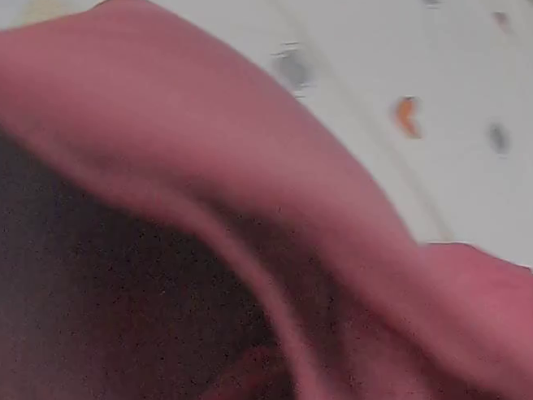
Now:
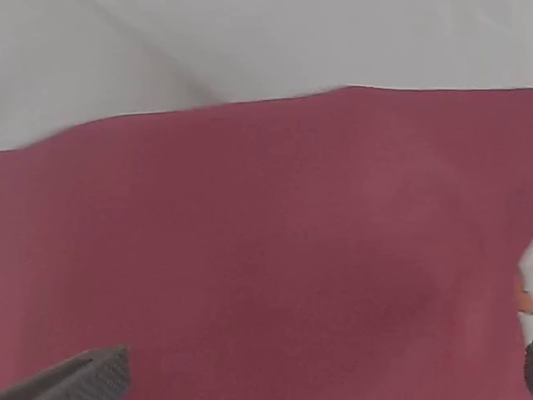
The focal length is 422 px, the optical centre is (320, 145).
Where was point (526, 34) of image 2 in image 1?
out of view
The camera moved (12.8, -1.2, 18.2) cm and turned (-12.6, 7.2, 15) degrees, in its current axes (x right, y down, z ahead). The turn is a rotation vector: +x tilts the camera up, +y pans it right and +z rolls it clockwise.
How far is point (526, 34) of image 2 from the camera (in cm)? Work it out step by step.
Match in image 1: out of view, so can't triangulate
Depth ~ 42.2 cm
